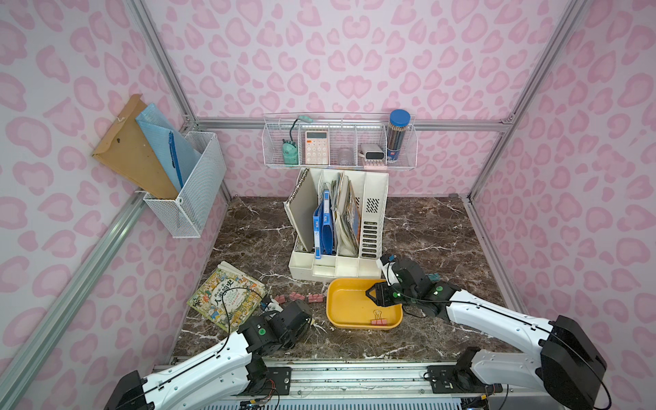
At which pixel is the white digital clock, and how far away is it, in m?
(371, 153), 0.886 m
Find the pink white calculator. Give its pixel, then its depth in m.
(316, 146), 0.968 m
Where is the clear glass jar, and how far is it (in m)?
(345, 156), 0.972 m
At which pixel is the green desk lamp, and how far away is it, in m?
(290, 151), 0.924 m
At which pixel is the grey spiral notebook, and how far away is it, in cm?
(300, 203), 83.0 cm
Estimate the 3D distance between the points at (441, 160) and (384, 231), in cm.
39.9
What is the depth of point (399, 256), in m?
1.024
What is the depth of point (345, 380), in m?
0.761
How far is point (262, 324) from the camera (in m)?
0.581
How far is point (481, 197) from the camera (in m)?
1.215
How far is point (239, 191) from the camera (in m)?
1.249
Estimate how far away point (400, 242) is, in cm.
107.0
